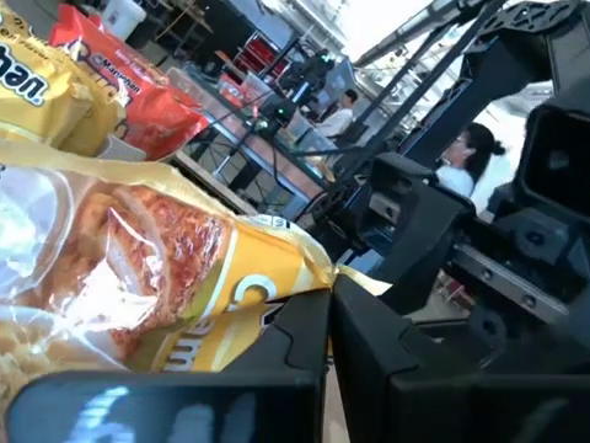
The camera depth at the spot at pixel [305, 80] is 173 cm.
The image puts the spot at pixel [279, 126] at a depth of 159 cm.
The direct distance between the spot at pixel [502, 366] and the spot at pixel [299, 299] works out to 8 cm.
